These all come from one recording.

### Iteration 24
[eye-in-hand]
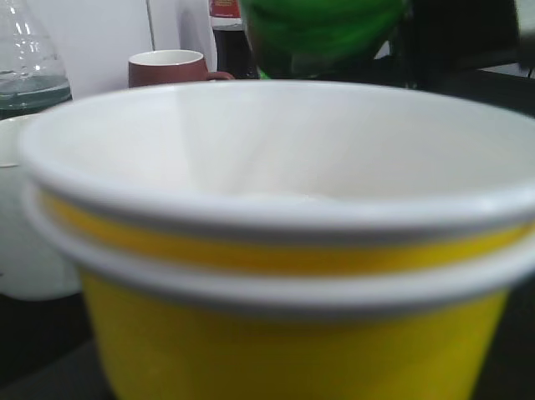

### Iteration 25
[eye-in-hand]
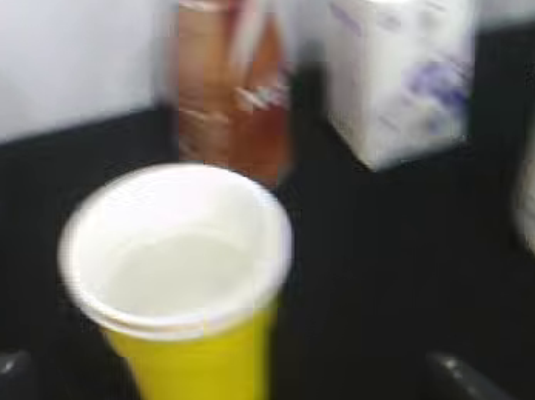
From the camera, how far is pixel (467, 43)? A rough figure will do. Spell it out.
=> Thirty-six centimetres
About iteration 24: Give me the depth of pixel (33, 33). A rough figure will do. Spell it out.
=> Thirty-four centimetres
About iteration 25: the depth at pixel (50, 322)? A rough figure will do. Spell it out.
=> Thirty-two centimetres
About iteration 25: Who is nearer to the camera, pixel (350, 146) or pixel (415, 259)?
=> Pixel (415, 259)
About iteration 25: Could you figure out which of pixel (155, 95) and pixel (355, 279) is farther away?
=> Pixel (155, 95)
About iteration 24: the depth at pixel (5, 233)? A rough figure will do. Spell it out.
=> Twenty-one centimetres
